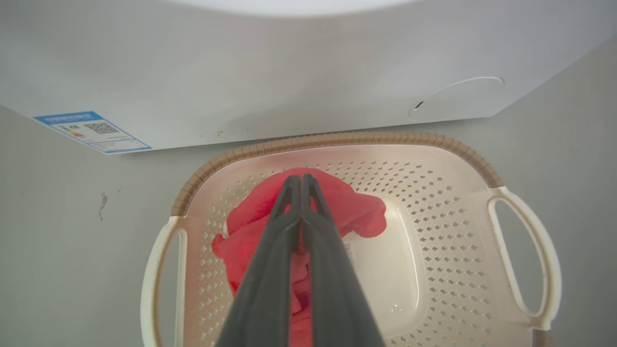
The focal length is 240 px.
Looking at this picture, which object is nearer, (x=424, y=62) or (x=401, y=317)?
(x=424, y=62)

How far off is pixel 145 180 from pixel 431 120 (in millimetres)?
466

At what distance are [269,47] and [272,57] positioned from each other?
0.012m

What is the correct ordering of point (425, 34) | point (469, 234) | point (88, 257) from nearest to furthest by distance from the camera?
1. point (425, 34)
2. point (469, 234)
3. point (88, 257)

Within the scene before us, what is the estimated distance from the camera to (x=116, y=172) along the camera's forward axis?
389 millimetres

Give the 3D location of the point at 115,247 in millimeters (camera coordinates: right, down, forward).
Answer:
(-288, 121, 352)

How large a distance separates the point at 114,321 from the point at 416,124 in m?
0.532

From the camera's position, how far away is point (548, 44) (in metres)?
0.220

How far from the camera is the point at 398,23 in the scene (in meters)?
0.186

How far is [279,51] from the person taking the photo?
205mm

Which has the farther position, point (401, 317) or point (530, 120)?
point (530, 120)

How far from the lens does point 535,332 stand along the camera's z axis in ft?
0.597

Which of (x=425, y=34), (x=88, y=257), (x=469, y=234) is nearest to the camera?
(x=425, y=34)

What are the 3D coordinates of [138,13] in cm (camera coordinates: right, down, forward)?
(-11.5, -10.6, 15.8)

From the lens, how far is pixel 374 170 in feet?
0.959

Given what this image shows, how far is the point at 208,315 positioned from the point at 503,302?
0.896 feet

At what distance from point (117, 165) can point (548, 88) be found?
0.783m

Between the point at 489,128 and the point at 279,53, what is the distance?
389 mm

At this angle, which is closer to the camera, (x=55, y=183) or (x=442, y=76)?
(x=442, y=76)

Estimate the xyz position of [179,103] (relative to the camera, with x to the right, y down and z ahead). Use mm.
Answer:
(-143, -72, 266)

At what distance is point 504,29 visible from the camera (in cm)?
19.9

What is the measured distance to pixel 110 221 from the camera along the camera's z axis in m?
0.364

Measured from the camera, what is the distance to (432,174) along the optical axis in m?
0.275
